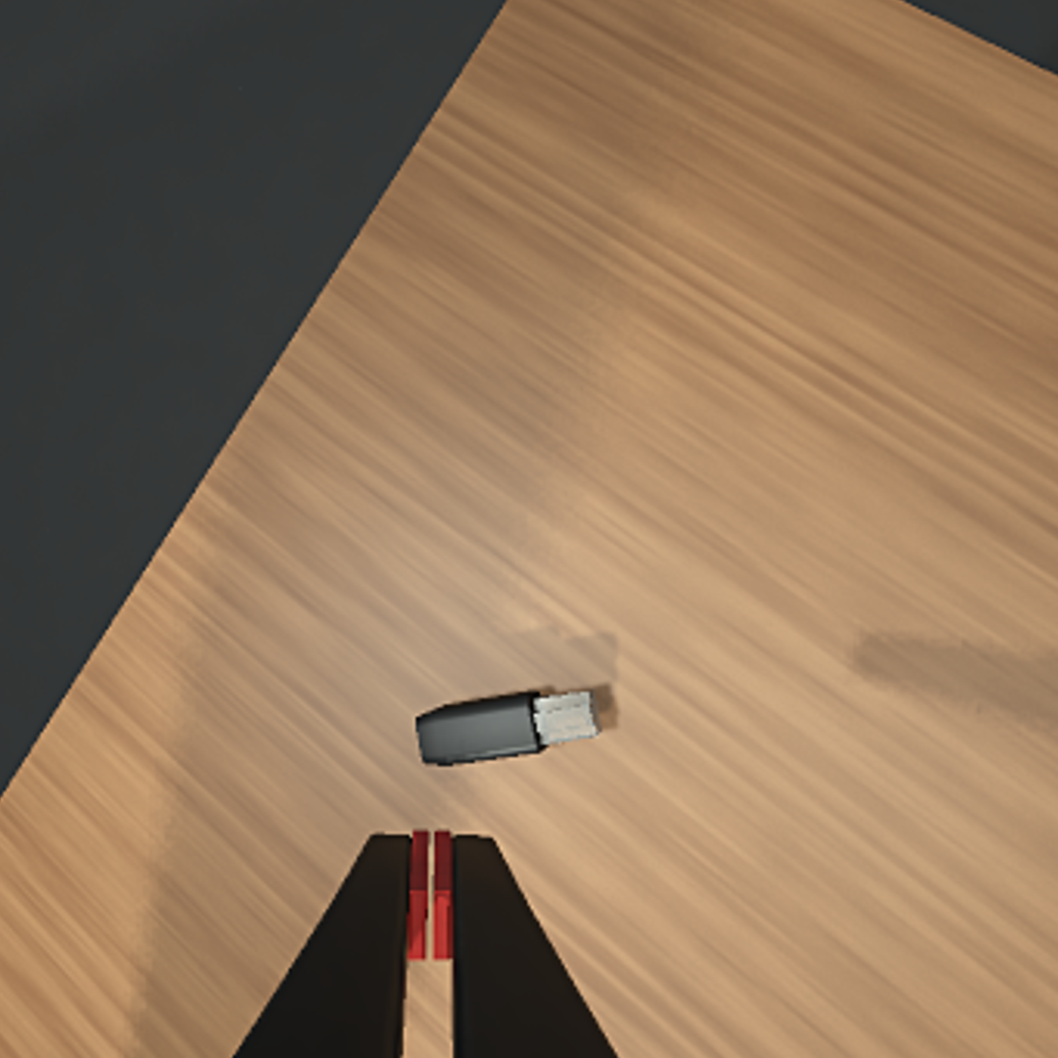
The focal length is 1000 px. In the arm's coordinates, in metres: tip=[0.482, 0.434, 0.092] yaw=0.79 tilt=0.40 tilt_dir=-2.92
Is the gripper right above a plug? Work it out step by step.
Plug: pixel (504, 727)
Where the gripper would land: (616, 704)
Error right in the image: about -0.027 m
Error up in the image: about -0.006 m
Image right, in the arm's axes = (cos(yaw), sin(yaw)) = (cos(0.79), sin(0.79)) = (0.704, 0.710)
Image up, in the arm's axes = (-sin(yaw), cos(yaw)) = (-0.710, 0.704)
Move = error right * image right + error up * image up = -0.027 * (0.704, 0.710) + (-0.006) * (-0.710, 0.704) = (-0.015, -0.023) m
Goal = tip + move = (0.482, 0.434) + (-0.015, -0.023) = (0.467, 0.411) m
Length of the move = sqrt((-0.015)^2 + (-0.023)^2) = 0.027 m
Lined up (within 0.02 m)? 0.027 >= 0.02, so no
